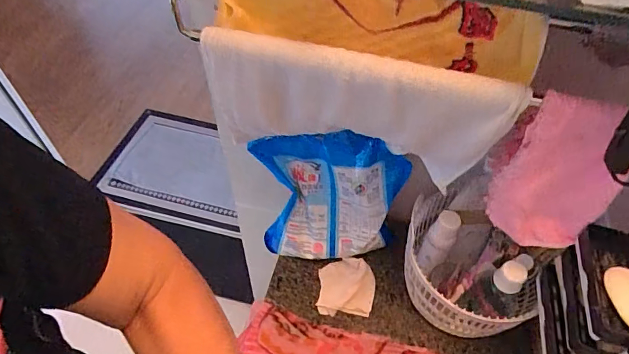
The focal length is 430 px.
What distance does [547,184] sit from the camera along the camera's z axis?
1.489 feet

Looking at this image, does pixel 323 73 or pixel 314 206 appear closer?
pixel 323 73

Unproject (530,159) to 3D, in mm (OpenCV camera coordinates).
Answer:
(226, -18, 441)

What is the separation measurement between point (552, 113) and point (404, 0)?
6.83 inches

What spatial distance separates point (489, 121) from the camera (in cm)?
41.8

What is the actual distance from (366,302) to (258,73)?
41.8 cm

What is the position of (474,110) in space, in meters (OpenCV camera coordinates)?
(0.155, -0.064, 0.412)

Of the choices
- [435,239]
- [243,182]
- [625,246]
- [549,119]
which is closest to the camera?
[549,119]

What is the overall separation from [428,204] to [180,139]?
4.659 ft

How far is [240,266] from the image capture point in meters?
1.518

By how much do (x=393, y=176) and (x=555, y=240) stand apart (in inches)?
9.46

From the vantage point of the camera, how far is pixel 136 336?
33.9 cm

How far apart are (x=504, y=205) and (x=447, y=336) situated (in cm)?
28.7

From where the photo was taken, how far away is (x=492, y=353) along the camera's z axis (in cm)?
65.8

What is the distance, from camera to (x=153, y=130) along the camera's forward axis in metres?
1.937

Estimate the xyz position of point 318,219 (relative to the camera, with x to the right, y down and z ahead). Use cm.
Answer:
(0.6, 7.0, 70.6)

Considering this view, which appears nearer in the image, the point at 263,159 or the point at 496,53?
the point at 496,53

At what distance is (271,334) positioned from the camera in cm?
66.5

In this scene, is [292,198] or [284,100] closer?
[284,100]

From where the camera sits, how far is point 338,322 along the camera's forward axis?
2.260ft

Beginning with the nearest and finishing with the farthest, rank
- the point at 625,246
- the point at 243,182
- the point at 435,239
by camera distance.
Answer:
the point at 625,246 < the point at 435,239 < the point at 243,182

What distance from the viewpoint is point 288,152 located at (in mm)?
654

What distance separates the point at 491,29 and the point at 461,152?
0.132 meters
